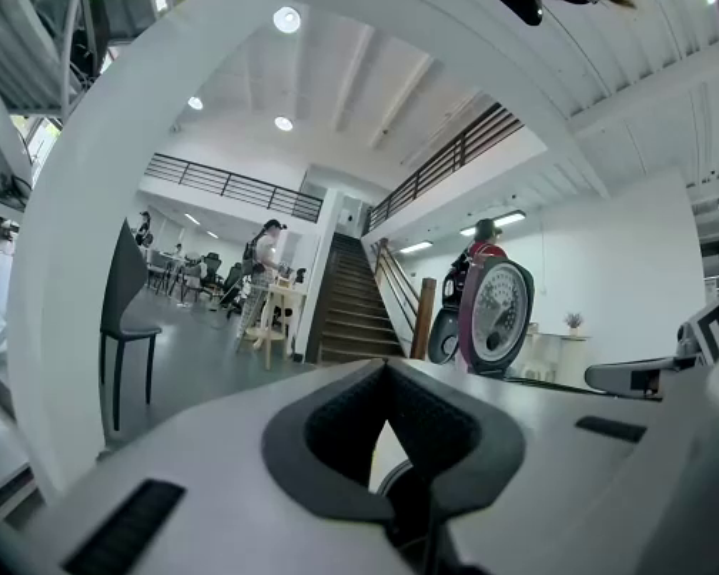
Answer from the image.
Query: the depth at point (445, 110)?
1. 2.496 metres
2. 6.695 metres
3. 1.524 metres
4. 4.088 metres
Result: 4
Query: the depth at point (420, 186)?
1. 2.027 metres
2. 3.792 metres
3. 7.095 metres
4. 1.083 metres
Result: 2
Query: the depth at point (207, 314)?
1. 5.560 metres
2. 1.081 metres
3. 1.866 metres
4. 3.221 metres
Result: 4
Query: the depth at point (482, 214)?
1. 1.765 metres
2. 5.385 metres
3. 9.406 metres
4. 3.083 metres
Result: 4
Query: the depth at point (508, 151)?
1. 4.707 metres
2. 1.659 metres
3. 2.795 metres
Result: 2
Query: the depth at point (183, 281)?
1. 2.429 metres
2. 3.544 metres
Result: 2
